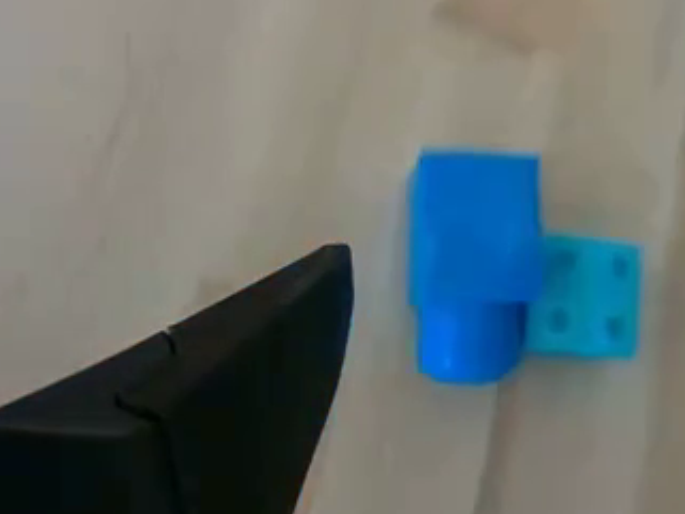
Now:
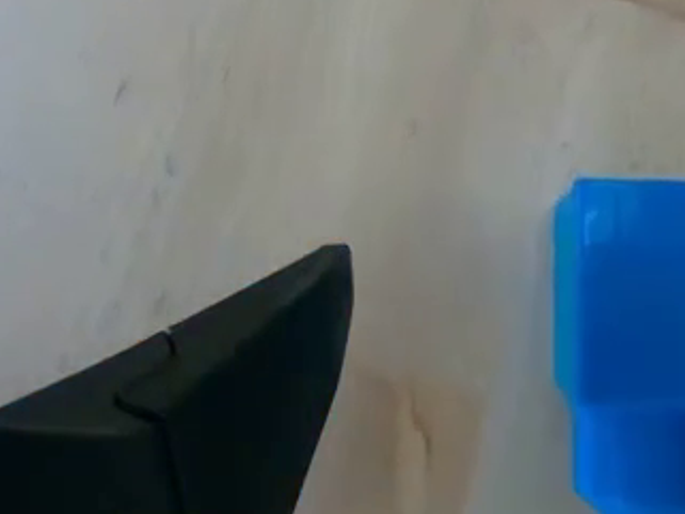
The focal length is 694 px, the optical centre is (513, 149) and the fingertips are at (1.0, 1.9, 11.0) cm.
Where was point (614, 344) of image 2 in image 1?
[447, 261]
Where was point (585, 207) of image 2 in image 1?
[427, 175]
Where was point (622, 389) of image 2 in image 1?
[453, 290]
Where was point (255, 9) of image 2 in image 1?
[181, 23]
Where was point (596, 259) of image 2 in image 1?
[434, 207]
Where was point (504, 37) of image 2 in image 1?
[376, 53]
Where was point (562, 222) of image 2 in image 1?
[412, 184]
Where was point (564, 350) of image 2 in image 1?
[415, 272]
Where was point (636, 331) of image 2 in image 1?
[461, 252]
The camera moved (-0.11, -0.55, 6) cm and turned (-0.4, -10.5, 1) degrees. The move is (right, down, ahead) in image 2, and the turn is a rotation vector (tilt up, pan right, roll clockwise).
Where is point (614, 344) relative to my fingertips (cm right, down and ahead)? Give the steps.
In image 1: (447, 261)
Lens distortion: small
Corrected for the turn = (447, 261) rotated by (0.4, 10.5, -1) degrees = (576, 256)
Shift in y = 256 - 344 = -88 px
Pixels from centre = 256 - 149 = 107 px
Depth = (focal length · move down - pixels from centre · move ahead) / shift = (694 · (-0.55) - 107 · 6) / (-88) = (-381.7 - 642) / (-88) = -1023.7 / (-88) = 11.6 cm
Right of the camera = (x - centre x) · depth / focal length = (614 - 513) · 11.6 / 694 = 1.7 cm
Down from the camera = (y - centre y) · depth / focal length = (344 - 149) · 11.6 / 694 = 3.3 cm
Offset = (right, down, depth) - fingertips = (1.7, 3.3, 11.6) - (1.0, 1.9, 11.0) = (0.7, 1.4, 0.6) cm
Would closing now pinch that exact spot? maybe
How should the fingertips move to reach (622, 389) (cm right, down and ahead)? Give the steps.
In image 1: (453, 290)
Lens distortion: small
Corrected for the turn = (453, 290) rotated by (0.4, 10.5, -1) degrees = (583, 285)
Shift in y = 285 - 389 = -104 px
Pixels from centre = 285 - 149 = 136 px
Depth = (focal length · move down - pixels from centre · move ahead) / shift = (694 · (-0.55) - 136 · 6) / (-104) = (-381.7 - 816) / (-104) = -1197.7 / (-104) = 11.5 cm
Right of the camera = (x - centre x) · depth / focal length = (622 - 513) · 11.5 / 694 = 1.8 cm
Down from the camera = (y - centre y) · depth / focal length = (389 - 149) · 11.5 / 694 = 4.0 cm
Offset = (right, down, depth) - fingertips = (1.8, 4.0, 11.5) - (1.0, 1.9, 11.0) = (0.8, 2.1, 0.5) cm
Would closing now pinch that exact spot? no
